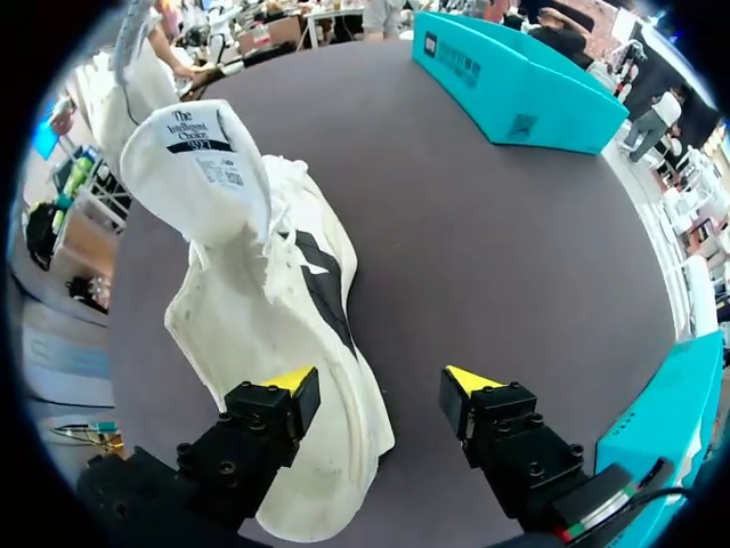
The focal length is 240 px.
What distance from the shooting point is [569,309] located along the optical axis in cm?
19.5

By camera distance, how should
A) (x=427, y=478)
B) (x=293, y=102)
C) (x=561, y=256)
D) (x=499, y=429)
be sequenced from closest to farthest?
(x=499, y=429) → (x=427, y=478) → (x=561, y=256) → (x=293, y=102)

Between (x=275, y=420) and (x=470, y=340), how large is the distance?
0.166m

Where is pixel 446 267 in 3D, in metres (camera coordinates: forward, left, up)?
(0.209, -0.058, 0.012)

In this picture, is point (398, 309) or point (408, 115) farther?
point (408, 115)

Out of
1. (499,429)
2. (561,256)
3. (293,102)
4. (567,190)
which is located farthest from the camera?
(293,102)

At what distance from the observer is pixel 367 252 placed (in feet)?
0.701

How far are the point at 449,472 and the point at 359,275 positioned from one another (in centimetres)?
19.3

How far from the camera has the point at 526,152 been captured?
0.265 m

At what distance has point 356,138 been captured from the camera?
26.5 cm

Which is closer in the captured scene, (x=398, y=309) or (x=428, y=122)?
(x=398, y=309)

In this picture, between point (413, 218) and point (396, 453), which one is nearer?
point (396, 453)

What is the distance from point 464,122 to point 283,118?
27.6 cm

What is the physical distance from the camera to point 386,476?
5.98 inches

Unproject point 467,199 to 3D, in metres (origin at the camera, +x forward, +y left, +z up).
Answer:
(0.234, -0.091, 0.087)

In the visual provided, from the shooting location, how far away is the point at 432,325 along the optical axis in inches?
7.59

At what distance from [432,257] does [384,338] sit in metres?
0.083

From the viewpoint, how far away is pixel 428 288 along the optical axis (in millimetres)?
203

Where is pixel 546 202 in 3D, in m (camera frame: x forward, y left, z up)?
(0.236, -0.206, 0.097)

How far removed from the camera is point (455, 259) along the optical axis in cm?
21.2

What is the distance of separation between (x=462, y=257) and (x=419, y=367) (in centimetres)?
10.5

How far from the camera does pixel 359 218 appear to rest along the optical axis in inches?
8.87

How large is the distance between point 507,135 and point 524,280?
20.3cm
